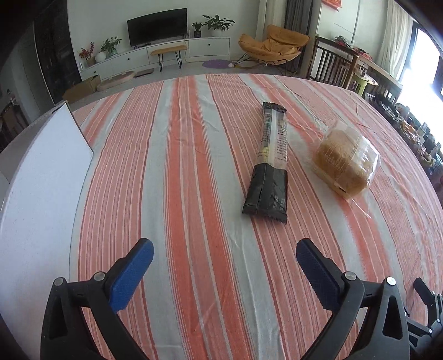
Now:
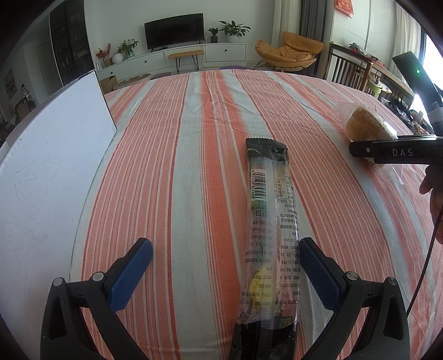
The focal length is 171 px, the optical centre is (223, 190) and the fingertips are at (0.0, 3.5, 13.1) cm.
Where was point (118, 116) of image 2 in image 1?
[94, 136]
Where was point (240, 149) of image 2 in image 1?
[200, 175]
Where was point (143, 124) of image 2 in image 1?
[117, 146]
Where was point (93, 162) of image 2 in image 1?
[75, 190]
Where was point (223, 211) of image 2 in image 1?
[181, 234]
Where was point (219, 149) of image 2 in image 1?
[180, 176]
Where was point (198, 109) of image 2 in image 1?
[166, 128]
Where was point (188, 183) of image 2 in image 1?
[153, 211]
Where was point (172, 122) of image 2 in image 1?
[141, 145]
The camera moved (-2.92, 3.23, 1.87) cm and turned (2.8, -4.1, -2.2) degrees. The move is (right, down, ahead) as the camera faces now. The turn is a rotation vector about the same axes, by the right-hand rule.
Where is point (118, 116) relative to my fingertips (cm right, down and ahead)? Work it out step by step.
In image 1: (94, 136)
Lens distortion: large, but it has little effect on this depth
With the camera's turn undone = (94, 136) rotated by (-2.8, 4.1, 2.2) degrees = (116, 143)
Disparity in y = 143 - 116 = 27 px
Pixels from centre = 143 - 190 = -47 px
Depth = (focal length * move down - pixels from centre * move ahead) / disparity = (171 * 3.23 - (-47) * 1.87) / 27 = (552.33 - (-87.89)) / 27 = 640.22 / 27 = 23.7 cm
Right of the camera ≈ -18.6 cm
Down from the camera ≈ -13.0 cm
Offset = (right, down, depth) - fingertips = (-18.6, -13.0, 23.7) - (0.0, 3.5, 13.1) = (-18.6, -16.5, 10.6) cm
Between the fingers? no
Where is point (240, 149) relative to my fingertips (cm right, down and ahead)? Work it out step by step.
In image 1: (200, 175)
Lens distortion: small
With the camera's turn undone = (200, 175) rotated by (-2.8, 4.1, 2.2) degrees = (213, 183)
Disparity in y = 183 - 149 = 34 px
Pixels from centre = 183 - 190 = -7 px
Depth = (focal length * move down - pixels from centre * move ahead) / disparity = (171 * 3.23 - (-7) * 1.87) / 34 = (552.33 - (-13.09)) / 34 = 565.42 / 34 = 16.6 cm
Right of the camera = (x - centre x) * depth / focal length = (240 - 223) * 16.6 / 171 = 1.7 cm
Down from the camera = (y - centre y) * depth / focal length = (149 - 190) * 16.6 / 171 = -4.0 cm
Offset = (right, down, depth) - fingertips = (1.7, -4.0, 16.6) - (0.0, 3.5, 13.1) = (1.7, -7.5, 3.5) cm
Between the fingers? no
